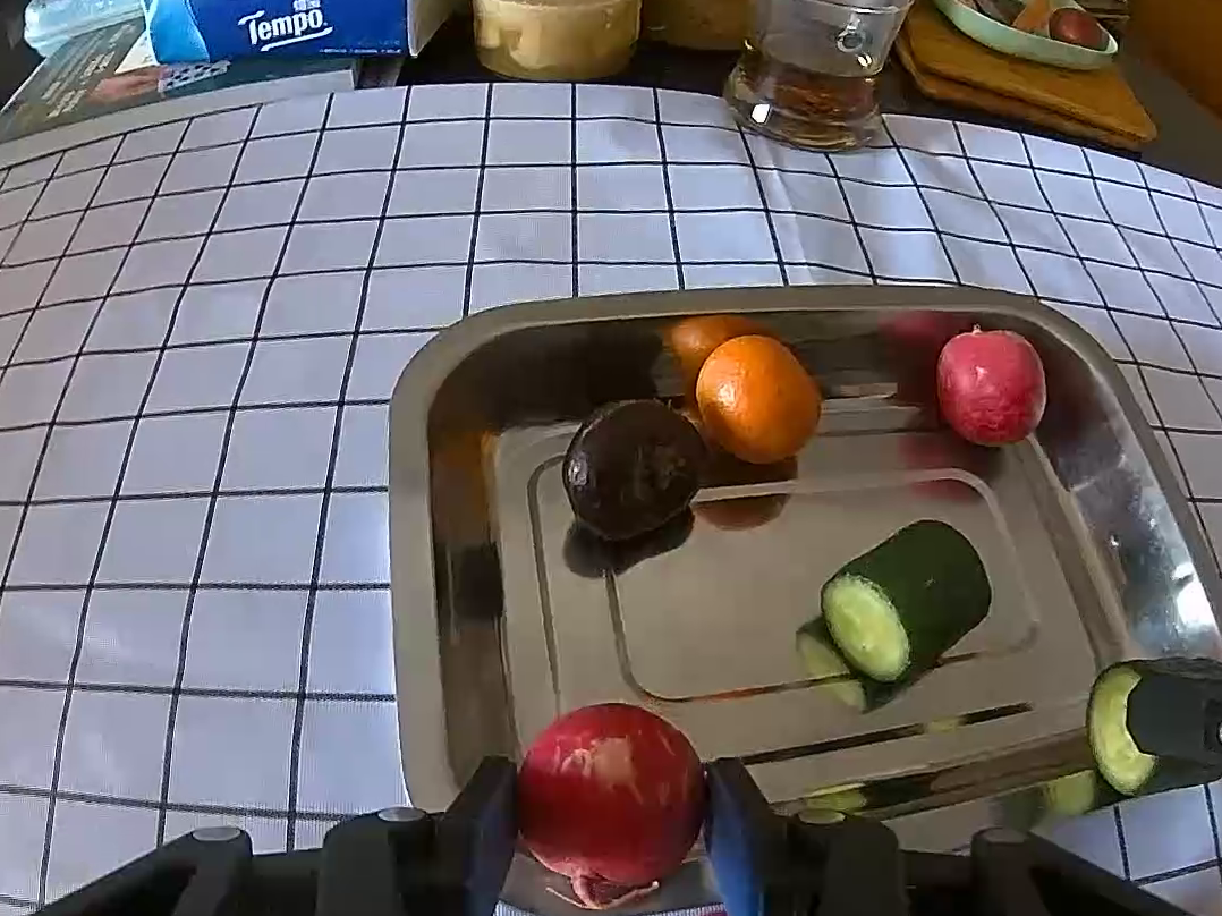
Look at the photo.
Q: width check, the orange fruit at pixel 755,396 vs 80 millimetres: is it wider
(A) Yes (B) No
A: B
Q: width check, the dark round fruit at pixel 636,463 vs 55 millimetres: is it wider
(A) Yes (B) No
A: B
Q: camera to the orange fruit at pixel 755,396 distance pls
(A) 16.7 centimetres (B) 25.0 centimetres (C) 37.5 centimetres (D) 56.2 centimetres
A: B
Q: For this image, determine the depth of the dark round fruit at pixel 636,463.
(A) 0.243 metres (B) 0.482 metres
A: A
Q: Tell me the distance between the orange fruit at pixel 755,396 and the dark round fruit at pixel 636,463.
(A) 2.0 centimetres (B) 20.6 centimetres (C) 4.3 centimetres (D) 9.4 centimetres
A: C
